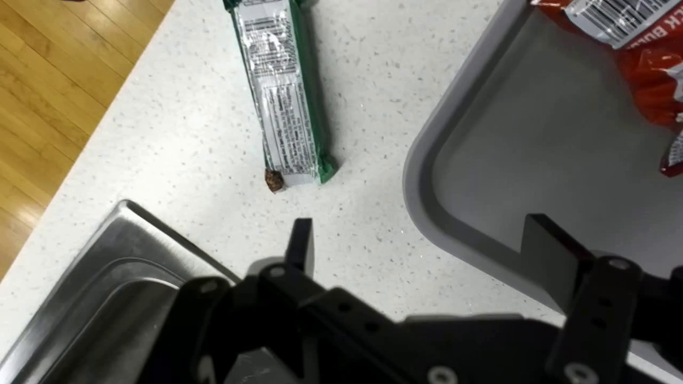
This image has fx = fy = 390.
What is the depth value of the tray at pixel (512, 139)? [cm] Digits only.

25.2

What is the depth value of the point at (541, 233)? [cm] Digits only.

14.3

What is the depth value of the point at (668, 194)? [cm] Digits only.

25.5

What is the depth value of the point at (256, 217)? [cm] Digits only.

29.6

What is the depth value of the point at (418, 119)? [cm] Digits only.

25.7

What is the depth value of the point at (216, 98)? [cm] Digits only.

26.6

